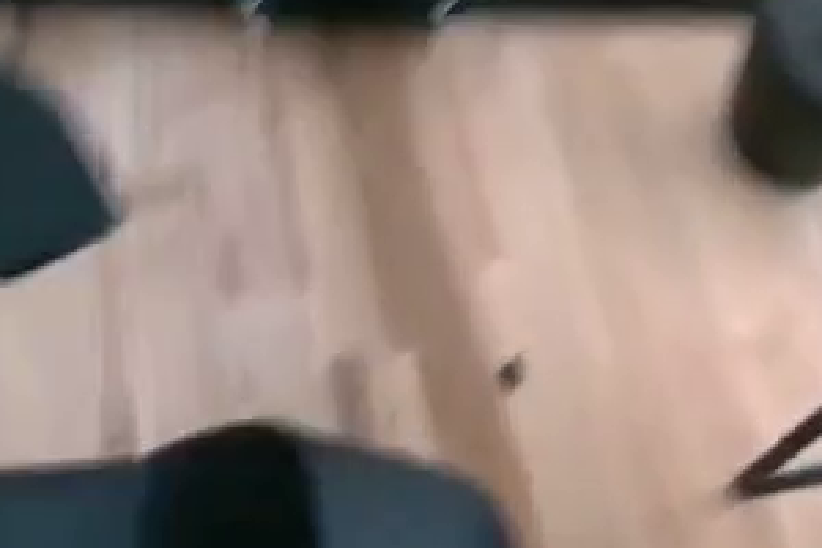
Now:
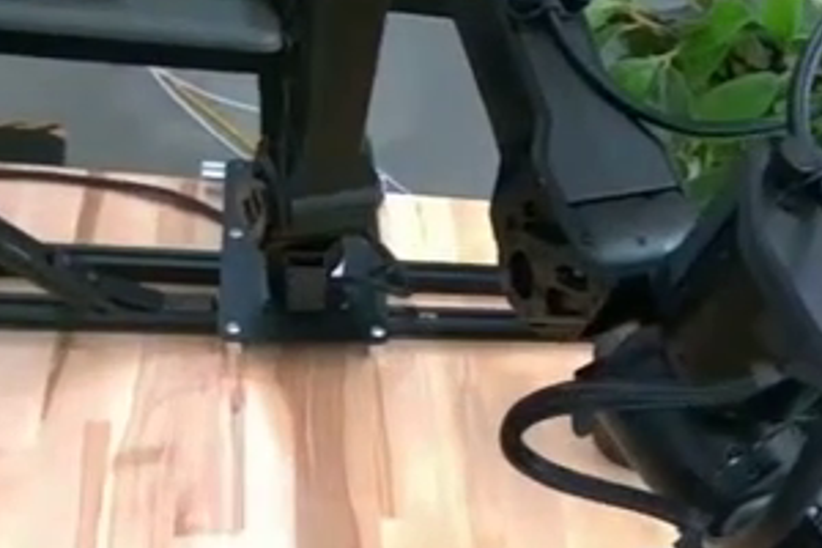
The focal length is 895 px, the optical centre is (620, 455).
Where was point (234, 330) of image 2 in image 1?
[251, 7]
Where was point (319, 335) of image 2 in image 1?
[368, 13]
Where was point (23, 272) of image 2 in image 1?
out of view
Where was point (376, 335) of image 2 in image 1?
[444, 12]
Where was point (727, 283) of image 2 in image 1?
moved
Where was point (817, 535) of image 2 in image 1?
moved
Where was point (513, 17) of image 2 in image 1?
moved
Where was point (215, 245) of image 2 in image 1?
out of view
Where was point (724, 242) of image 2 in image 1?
moved
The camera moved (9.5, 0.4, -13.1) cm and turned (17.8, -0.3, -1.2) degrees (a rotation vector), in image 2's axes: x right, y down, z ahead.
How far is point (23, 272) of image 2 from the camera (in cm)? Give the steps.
Match in image 1: out of view, so can't triangulate
Estimated depth ≈ 59.9 cm
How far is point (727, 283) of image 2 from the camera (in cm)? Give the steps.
Match in image 1: it moved, so can't triangulate
Estimated depth ≈ 30.4 cm
